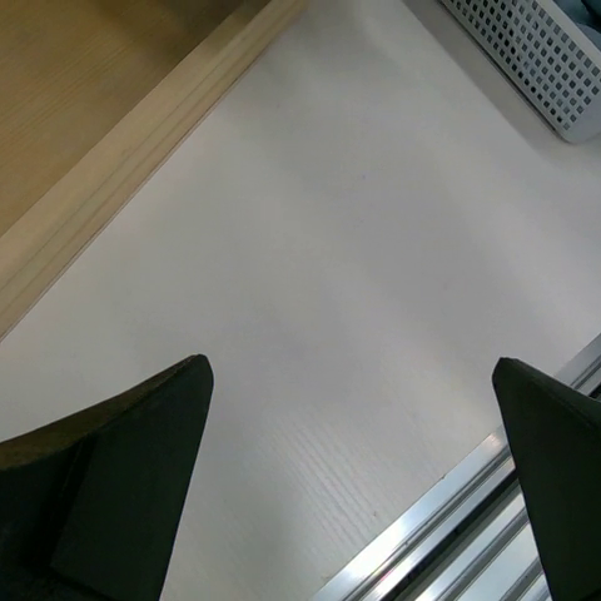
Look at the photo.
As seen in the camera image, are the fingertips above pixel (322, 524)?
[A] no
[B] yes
[B] yes

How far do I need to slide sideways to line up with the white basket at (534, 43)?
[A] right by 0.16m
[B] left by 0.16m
[A] right by 0.16m

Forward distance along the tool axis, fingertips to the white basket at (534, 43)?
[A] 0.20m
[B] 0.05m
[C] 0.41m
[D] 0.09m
[C] 0.41m

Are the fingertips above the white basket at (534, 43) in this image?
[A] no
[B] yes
[A] no

